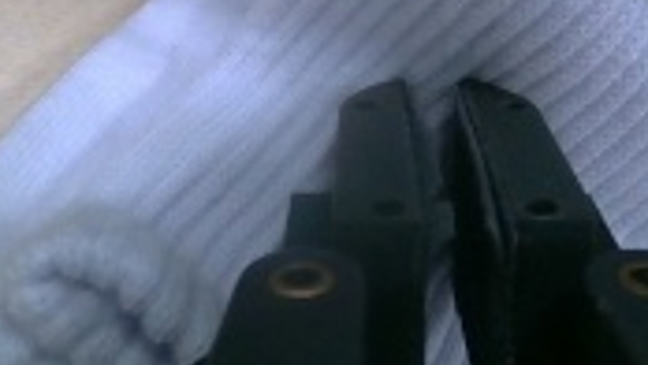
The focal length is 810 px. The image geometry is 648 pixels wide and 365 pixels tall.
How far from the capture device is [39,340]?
84 millimetres

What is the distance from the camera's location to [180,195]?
0.09m

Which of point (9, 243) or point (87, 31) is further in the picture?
point (87, 31)

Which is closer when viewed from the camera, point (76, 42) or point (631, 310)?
point (631, 310)

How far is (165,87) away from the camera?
0.10m

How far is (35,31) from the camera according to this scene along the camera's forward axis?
108 mm

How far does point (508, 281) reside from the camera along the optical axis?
68 millimetres

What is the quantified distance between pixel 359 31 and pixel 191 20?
0.02 metres

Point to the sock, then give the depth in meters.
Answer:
(310,83), 0.090 meters

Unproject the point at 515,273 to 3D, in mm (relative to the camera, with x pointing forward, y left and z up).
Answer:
(67, -16, -7)

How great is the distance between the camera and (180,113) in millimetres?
93

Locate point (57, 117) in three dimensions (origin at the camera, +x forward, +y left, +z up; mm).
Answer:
(100, 33, 8)

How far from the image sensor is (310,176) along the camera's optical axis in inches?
3.56

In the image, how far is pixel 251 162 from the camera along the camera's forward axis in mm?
90

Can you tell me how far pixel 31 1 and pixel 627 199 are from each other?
0.08 meters

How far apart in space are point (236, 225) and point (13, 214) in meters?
0.03

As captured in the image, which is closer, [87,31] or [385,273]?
[385,273]
